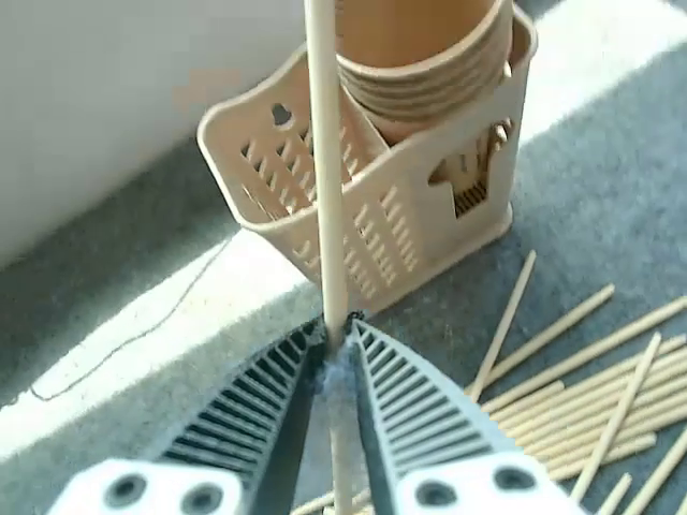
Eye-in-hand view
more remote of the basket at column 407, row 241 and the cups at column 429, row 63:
The basket
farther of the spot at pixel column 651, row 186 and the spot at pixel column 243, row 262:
The spot at pixel column 243, row 262
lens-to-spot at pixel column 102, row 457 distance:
35cm
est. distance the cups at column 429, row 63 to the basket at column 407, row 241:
13cm
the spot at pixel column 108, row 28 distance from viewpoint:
34cm
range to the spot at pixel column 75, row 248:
43cm
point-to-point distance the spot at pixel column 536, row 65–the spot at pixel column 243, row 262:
28cm
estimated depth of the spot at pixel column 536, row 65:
38cm
